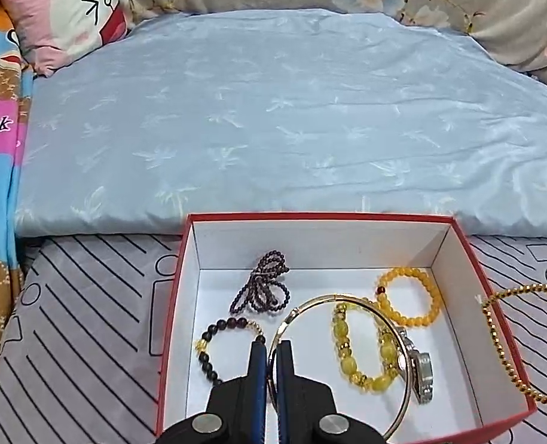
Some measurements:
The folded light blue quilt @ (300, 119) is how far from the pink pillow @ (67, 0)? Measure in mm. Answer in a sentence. From the pink pillow @ (67, 0) to the folded light blue quilt @ (300, 119) it is 605 millimetres.
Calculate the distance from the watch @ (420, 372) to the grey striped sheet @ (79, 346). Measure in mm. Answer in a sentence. As the crow flies, the watch @ (420, 372) to the grey striped sheet @ (79, 346) is 266 millimetres.
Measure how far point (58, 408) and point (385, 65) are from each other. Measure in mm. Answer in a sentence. From point (58, 408) to point (385, 65) it is 775 millimetres.
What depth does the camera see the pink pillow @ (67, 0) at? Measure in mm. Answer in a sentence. The estimated depth of the pink pillow @ (67, 0) from the camera is 597 millimetres.
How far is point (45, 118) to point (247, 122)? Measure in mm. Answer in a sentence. Point (45, 118) and point (247, 122) sit about 318 millimetres from each other.
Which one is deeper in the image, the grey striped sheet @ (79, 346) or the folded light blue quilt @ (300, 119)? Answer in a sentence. In this photo, of the folded light blue quilt @ (300, 119) and the grey striped sheet @ (79, 346), the more distant one is the folded light blue quilt.
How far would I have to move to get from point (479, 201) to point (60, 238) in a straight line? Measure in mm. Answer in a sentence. From point (479, 201) to point (60, 238) it is 461 millimetres.
